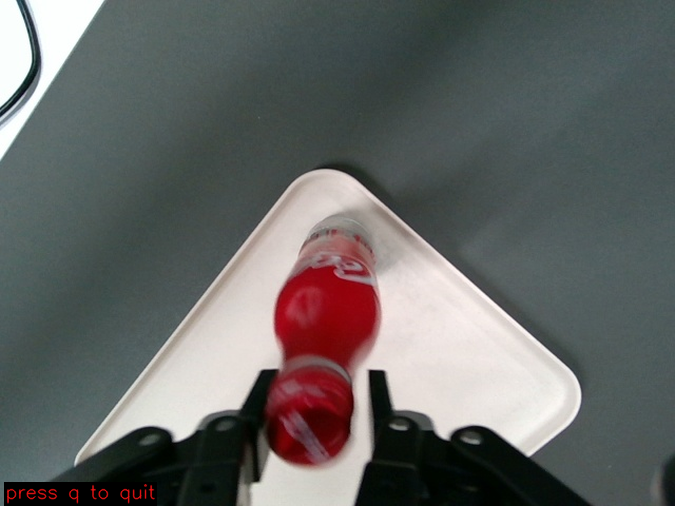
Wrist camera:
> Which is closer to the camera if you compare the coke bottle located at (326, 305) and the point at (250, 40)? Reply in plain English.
It's the coke bottle located at (326, 305).
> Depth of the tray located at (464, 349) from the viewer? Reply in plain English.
300 mm or so.
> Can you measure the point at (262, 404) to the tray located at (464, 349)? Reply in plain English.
Estimated: 209 mm.
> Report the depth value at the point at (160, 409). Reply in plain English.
Estimated at 346 mm.
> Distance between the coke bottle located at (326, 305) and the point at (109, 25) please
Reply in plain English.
I get 266 mm.
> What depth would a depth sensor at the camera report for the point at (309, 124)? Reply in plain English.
It's roughly 280 mm from the lens.
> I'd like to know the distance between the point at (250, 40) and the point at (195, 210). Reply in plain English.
Straight line: 125 mm.
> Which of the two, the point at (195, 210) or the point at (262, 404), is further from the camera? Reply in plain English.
The point at (195, 210), by depth.
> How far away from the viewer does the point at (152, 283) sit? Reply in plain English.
It's roughly 320 mm from the lens.
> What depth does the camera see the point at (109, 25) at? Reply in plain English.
It's 282 mm away.
